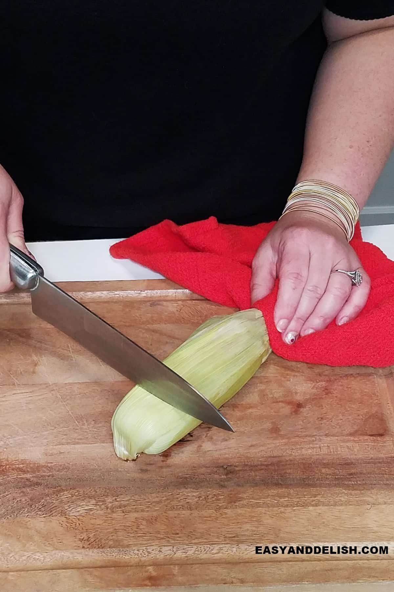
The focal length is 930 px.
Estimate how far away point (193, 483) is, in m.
0.76
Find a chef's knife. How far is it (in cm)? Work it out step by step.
Position in the image: (109, 343)
Edges: (10, 266), (232, 430)
Size in pixels = sqrt((232 - 10)^2 + (430 - 266)^2) = 276 px
Real size: about 23.4 cm
Distance from the camera = focal length * real size / size in pixels = 930 * 23.4 / 276 = 78.8 cm
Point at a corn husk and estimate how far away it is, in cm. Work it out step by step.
Position in the image: (203, 371)
Edges: (116, 451), (262, 319)
Size in pixels = sqrt((262 - 116)^2 + (451 - 319)^2) = 197 px
Real size: about 17.3 cm
Distance from the camera = focal length * real size / size in pixels = 930 * 17.3 / 197 = 81.7 cm
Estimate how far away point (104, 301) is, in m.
0.89
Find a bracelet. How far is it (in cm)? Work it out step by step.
Position in the image: (325, 202)
Edges: (292, 191), (358, 216)
Size in pixels = sqrt((358 - 292)^2 + (216 - 191)^2) = 71 px
Real size: about 6.8 cm
Distance from the camera = focal length * real size / size in pixels = 930 * 6.8 / 71 = 89.1 cm
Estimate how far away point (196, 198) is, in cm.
98.1
